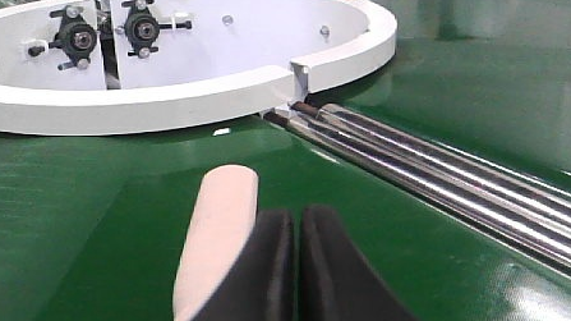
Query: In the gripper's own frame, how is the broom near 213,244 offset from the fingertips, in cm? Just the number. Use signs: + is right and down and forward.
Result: -3.9, 12.7, 18.9
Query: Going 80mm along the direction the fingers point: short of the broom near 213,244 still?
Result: yep
